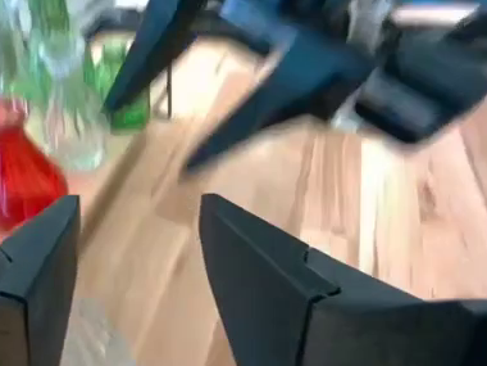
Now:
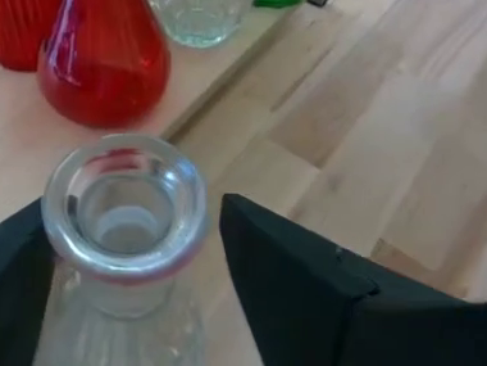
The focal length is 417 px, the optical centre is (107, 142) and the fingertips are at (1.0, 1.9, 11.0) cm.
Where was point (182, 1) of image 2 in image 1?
[65, 146]
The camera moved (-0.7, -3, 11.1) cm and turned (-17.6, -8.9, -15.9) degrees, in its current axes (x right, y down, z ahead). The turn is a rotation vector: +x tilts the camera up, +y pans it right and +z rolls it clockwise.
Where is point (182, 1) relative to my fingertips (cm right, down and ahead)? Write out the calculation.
In image 1: (65, 146)
Lens distortion: small
Without the rotation = (65, 146) rotated by (17.6, 8.9, 15.9) degrees = (148, 13)
Parallax in x = 148 − 182 = -34 px
Pixels from centre = 148 − 107 = 41 px
Depth = (focal length × move right − pixels from centre × move ahead) ÷ parallax = (417 × (-0.7) − 41 × 11.1) ÷ (-34) = (-291.9 − 455.1) ÷ (-34) = -747 ÷ (-34) = 22.0 cm
Right of the camera = (x − centre x) × depth ÷ focal length = (182 − 107) × 22.0 ÷ 417 = 4.0 cm
Down from the camera = (y − centre y) × depth ÷ focal length = (1 − 142) × 22.0 ÷ 417 = -7.4 cm
Offset = (right, down, depth) − fingertips = (4.0, -7.4, 22.0) − (1.0, 1.9, 11.0) = (3.0, -9.3, 11.0) cm
Would the fingertips close on that exact spot? no
